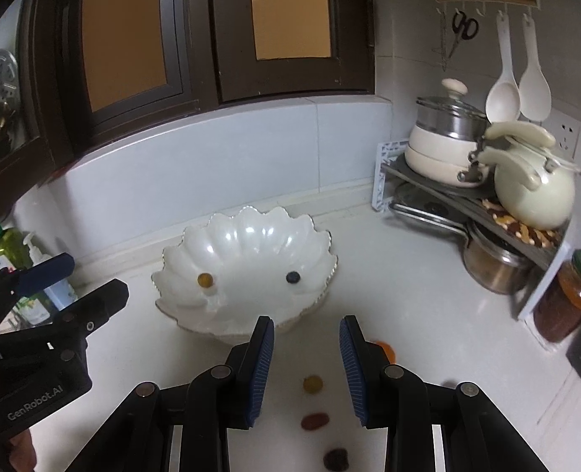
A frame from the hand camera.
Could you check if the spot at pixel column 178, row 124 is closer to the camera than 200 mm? nope
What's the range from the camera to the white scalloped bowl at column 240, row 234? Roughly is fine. 48 cm
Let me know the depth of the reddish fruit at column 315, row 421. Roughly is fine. 23 cm
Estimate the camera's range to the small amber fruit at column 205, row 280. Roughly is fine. 40 cm
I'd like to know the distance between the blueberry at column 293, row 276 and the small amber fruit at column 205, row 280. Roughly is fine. 14 cm
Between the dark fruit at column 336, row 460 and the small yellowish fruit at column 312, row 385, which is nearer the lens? the dark fruit
